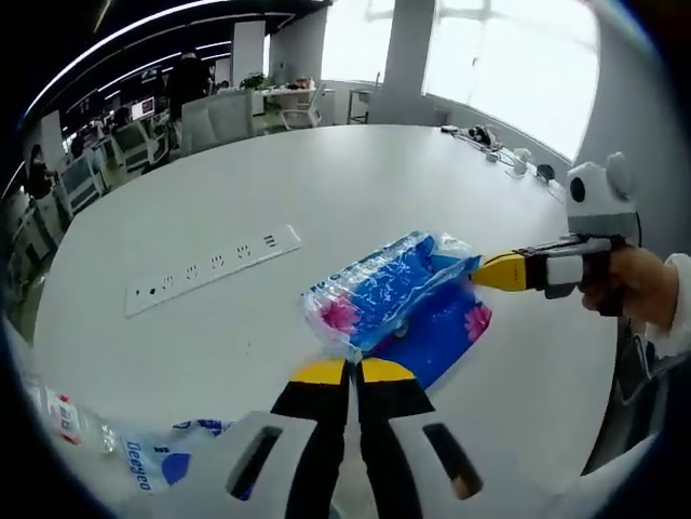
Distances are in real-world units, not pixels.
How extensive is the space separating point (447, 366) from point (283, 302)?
18.6cm

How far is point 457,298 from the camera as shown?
16.5cm

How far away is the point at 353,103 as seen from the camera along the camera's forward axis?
2.563 m

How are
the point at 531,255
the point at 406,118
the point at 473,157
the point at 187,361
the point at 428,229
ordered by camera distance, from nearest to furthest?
the point at 531,255, the point at 187,361, the point at 428,229, the point at 473,157, the point at 406,118

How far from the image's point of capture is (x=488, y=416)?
0.165 m

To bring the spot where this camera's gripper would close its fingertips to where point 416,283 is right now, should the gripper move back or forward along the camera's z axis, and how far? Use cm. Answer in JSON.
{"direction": "forward", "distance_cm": 4.4}

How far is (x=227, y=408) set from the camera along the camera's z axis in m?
0.156

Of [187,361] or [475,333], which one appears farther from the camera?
[187,361]

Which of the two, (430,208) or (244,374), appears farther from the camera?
(430,208)

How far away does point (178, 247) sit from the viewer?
0.952 ft

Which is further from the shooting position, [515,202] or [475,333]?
[515,202]

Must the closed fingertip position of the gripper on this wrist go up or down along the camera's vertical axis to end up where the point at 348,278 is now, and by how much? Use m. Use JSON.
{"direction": "up", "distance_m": 0.036}

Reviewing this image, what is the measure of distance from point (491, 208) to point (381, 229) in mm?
326

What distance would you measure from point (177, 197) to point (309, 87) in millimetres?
3309

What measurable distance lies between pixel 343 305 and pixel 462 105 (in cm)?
247.1

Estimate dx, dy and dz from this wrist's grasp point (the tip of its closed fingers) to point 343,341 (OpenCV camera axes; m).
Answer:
(-0.002, -0.004, -0.003)

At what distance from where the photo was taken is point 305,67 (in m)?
3.391

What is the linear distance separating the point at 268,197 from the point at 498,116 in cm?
225.5

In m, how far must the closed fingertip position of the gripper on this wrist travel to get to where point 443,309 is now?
0.080

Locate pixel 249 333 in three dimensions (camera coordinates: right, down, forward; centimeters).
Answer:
(-10.9, 8.2, 21.7)

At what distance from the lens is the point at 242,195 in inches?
15.85

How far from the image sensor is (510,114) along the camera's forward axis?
140.6cm

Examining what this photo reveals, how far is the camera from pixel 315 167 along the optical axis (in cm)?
50.8

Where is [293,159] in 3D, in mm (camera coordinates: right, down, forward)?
(-153, -253, 540)

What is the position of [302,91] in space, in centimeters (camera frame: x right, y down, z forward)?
(-68.0, -227.5, 247.6)

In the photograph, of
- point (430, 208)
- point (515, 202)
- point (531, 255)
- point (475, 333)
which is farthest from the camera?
point (515, 202)

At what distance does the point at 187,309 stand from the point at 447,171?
2.257ft
